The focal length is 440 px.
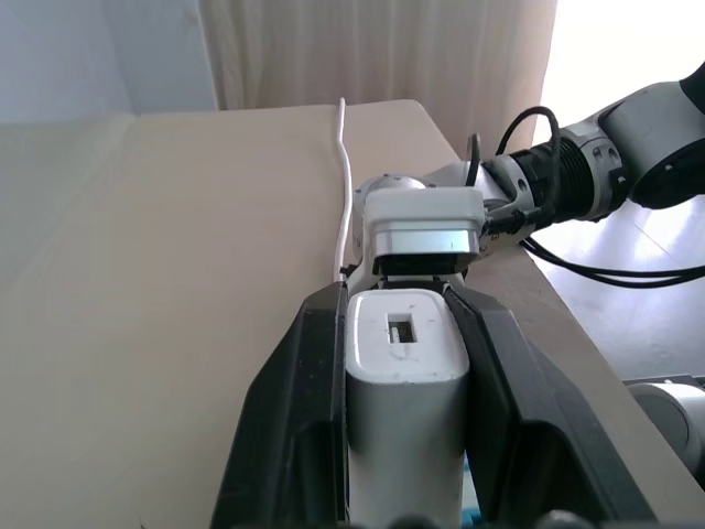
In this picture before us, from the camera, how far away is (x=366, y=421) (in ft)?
0.24

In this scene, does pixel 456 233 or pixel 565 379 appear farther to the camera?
pixel 456 233

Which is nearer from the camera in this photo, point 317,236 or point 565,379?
point 565,379

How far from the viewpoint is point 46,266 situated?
13.84 inches

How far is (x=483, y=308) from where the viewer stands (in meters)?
0.08

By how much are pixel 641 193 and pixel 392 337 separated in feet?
0.89

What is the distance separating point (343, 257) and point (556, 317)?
6.25 inches

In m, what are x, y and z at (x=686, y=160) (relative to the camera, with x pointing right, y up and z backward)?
(0.200, 0.063, -0.258)

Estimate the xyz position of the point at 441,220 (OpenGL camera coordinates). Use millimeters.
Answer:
(32, 16, -159)

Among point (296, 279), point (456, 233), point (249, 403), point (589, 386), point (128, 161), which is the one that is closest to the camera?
point (249, 403)

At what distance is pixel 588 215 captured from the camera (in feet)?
0.96

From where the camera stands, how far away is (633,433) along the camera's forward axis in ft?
0.73

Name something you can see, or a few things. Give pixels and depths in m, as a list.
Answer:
- white charger (403, 364): 0.074 m

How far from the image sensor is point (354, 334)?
0.269 feet

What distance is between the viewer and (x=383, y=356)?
0.08 metres

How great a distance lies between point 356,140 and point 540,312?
334mm

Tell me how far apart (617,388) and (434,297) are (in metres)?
0.21

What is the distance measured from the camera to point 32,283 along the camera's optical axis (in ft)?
1.09
